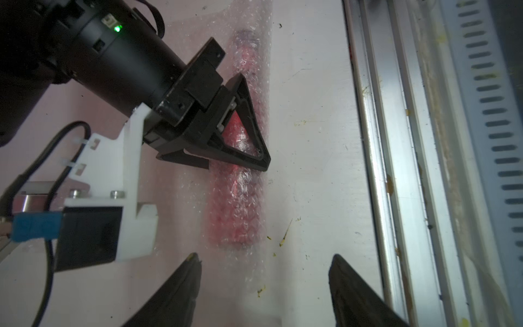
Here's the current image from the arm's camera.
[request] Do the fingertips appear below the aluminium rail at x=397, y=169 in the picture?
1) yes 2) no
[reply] 1) yes
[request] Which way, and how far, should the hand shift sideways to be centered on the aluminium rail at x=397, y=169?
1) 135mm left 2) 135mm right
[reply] 2) 135mm right
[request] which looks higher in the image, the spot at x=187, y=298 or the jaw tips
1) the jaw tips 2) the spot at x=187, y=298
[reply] 1) the jaw tips
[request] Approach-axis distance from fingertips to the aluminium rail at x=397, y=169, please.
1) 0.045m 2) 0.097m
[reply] 2) 0.097m
